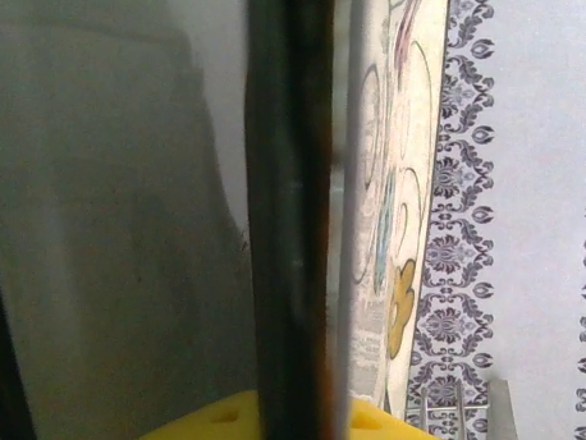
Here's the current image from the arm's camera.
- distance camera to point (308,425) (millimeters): 66
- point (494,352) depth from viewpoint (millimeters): 396
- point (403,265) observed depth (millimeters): 193
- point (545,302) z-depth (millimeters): 377
